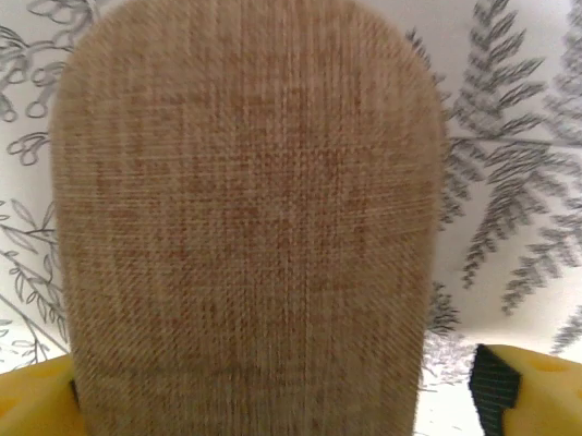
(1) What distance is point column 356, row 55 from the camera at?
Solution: About 6.2 cm
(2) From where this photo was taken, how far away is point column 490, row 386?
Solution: About 8.7 cm
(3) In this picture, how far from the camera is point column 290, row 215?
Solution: About 6.5 cm
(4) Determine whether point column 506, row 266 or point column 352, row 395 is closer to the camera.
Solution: Point column 352, row 395
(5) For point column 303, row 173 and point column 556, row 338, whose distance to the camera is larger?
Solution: Point column 556, row 338
